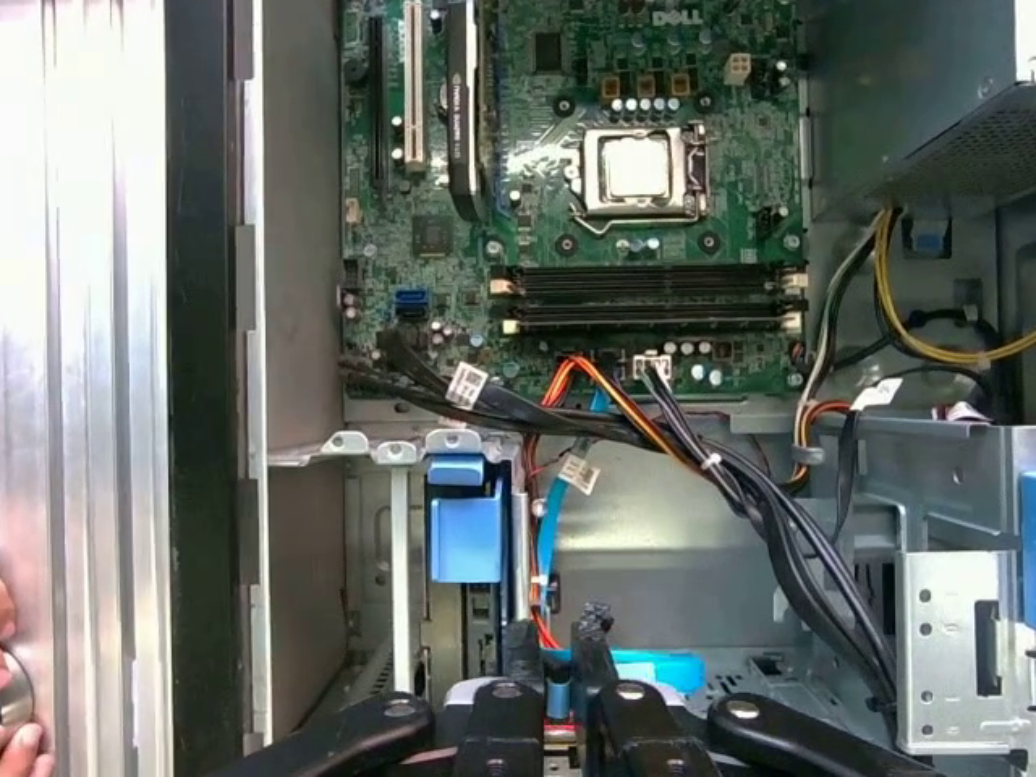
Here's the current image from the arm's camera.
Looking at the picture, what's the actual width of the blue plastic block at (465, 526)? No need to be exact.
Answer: About 2cm.
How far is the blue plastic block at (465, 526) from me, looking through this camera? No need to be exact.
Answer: About 20cm.
